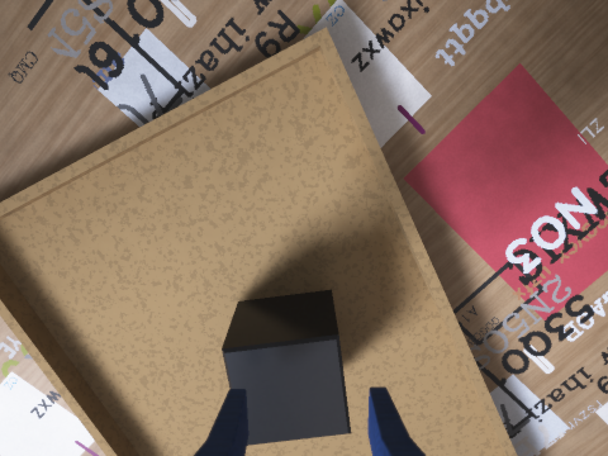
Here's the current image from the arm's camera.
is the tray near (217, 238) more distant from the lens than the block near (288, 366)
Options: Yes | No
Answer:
Yes
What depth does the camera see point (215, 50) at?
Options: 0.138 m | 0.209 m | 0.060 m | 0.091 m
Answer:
0.138 m
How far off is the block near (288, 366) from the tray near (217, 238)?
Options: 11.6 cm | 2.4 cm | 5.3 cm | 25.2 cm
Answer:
5.3 cm
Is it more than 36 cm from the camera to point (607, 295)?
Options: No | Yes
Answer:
No
